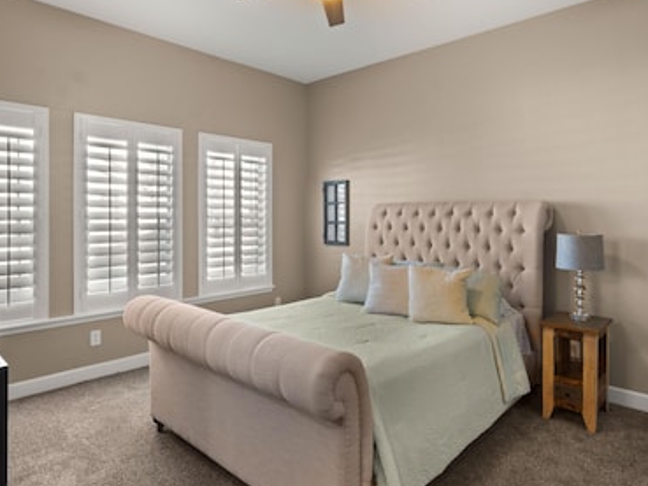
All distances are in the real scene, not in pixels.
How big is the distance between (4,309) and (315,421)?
270cm

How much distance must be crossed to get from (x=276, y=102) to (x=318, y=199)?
1169 mm

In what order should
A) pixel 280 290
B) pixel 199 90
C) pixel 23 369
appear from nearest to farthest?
1. pixel 23 369
2. pixel 199 90
3. pixel 280 290

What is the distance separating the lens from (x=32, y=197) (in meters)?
3.43

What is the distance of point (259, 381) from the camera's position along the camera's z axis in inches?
74.0

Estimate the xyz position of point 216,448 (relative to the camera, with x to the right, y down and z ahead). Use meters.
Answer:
(-0.53, 1.04, 2.37)

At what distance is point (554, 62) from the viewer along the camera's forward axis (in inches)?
126

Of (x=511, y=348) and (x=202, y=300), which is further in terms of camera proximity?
(x=202, y=300)

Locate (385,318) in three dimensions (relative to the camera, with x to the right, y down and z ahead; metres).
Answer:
(0.44, 0.51, 3.06)

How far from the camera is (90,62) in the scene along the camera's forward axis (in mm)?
3638

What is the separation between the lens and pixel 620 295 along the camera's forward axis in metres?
2.96

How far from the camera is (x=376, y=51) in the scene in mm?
4121

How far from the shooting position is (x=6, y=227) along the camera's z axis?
131 inches

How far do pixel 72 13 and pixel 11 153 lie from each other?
119 cm

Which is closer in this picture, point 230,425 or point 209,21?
point 230,425

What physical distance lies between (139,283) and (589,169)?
12.2 ft

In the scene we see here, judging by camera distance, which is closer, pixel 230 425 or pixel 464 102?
pixel 230 425

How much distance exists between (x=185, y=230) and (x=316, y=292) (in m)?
1.72

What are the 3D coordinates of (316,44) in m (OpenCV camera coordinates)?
(-0.05, -1.82, 4.00)

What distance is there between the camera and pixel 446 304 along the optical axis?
113 inches

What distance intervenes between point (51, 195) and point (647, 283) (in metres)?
4.31

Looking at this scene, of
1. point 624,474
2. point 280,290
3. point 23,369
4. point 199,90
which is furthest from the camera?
point 280,290

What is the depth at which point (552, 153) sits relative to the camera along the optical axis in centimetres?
324
